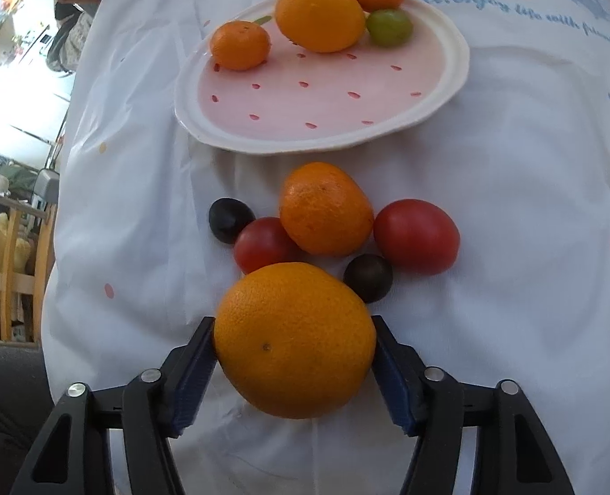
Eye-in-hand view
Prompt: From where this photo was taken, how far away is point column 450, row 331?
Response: Its depth is about 10.2 cm.

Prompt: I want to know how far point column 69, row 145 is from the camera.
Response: Its depth is about 22.9 cm.

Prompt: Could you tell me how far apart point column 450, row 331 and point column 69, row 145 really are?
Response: Best guess: 40.8 cm.

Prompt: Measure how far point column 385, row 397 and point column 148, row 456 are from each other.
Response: About 7.6 cm.

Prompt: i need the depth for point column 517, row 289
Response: 9.5 cm or so.

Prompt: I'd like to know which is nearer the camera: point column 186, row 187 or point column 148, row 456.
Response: The closer one is point column 148, row 456.

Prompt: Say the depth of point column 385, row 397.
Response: It's about 8.2 cm away.

